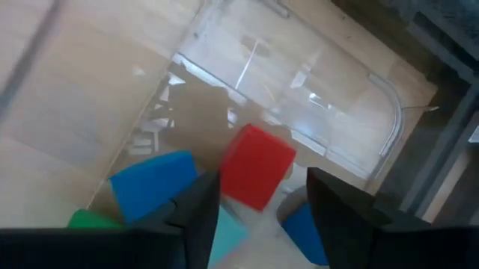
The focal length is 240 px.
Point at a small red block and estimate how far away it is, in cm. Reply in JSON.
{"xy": [258, 158], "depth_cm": 12.1}
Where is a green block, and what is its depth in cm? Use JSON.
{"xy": [85, 220], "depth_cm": 11.6}
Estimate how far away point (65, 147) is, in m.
0.130
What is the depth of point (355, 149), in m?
0.158
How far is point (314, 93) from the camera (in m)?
0.149
